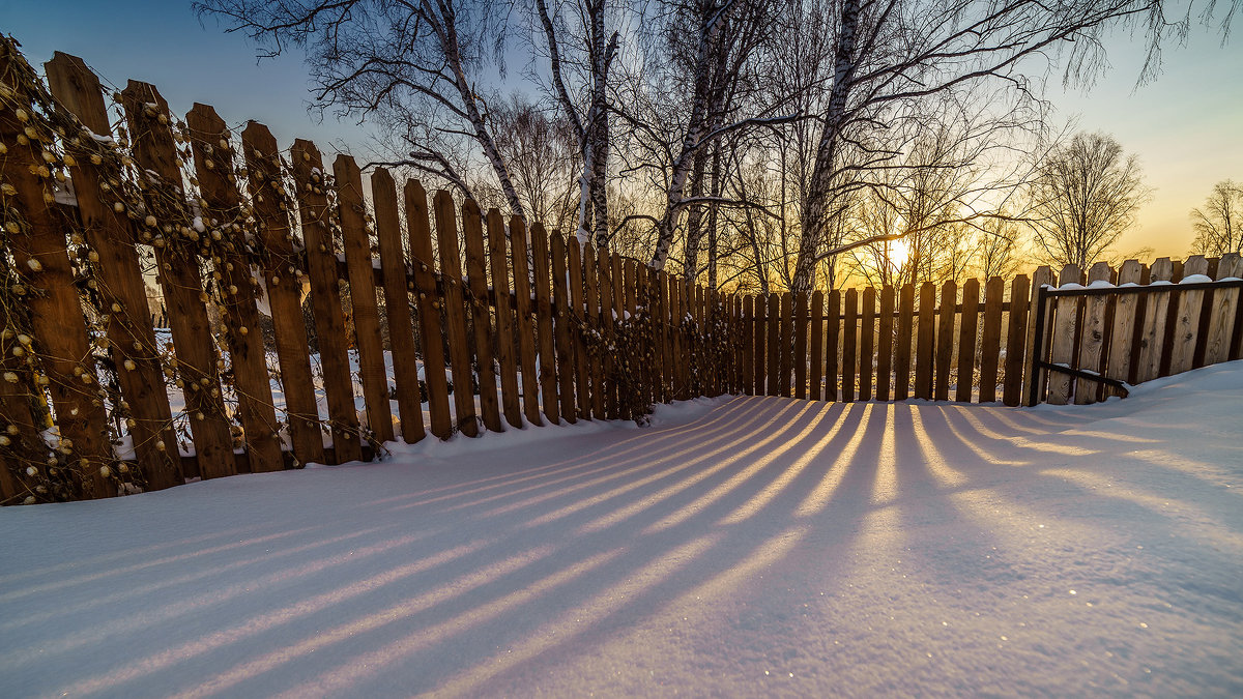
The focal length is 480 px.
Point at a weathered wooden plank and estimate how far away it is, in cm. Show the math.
Pixel: (116, 279)
Endpoints: (67, 55), (161, 488)
Size in the image = sqrt((161 - 67)^2 + (488 - 55)^2) = 443 px
Real size: about 135.0 cm
Distance = focal length * real size / size in the image = 480 * 135.0 / 443 = 146.3 cm
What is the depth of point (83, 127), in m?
1.39
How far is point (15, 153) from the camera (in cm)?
132.8
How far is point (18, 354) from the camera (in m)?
1.30
